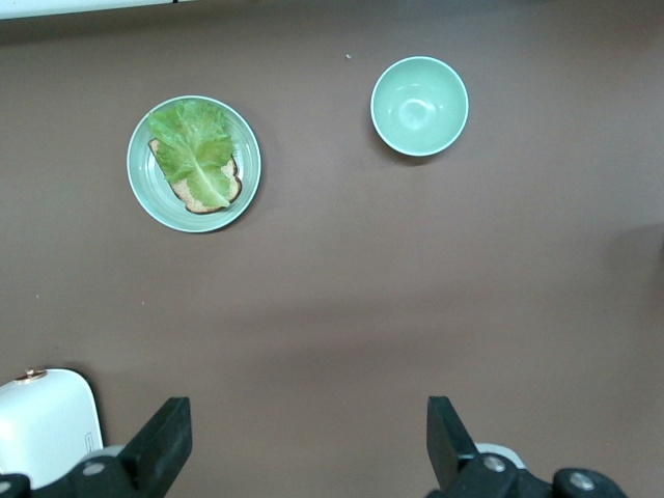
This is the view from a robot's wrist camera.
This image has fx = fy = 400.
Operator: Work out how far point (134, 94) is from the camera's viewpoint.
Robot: 606 millimeters
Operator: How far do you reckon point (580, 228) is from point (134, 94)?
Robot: 711 millimeters
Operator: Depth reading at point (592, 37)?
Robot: 589 millimeters
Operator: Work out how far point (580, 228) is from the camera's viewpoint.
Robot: 612 millimeters
